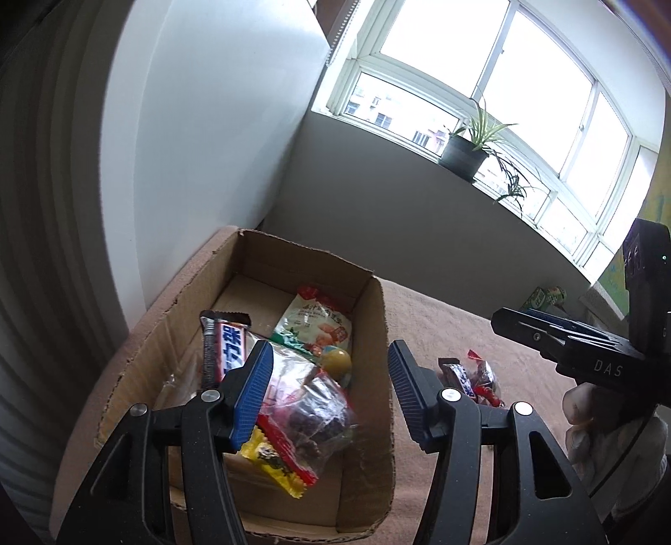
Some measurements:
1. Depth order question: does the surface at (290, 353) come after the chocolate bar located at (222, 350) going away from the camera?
Yes.
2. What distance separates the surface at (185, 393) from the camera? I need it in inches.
5 inches.
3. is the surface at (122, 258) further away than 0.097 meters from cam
Yes.
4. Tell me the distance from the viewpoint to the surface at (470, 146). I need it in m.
0.62 meters.
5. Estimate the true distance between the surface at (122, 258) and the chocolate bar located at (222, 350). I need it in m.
0.11 meters.
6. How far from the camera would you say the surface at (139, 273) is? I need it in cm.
19 centimeters.
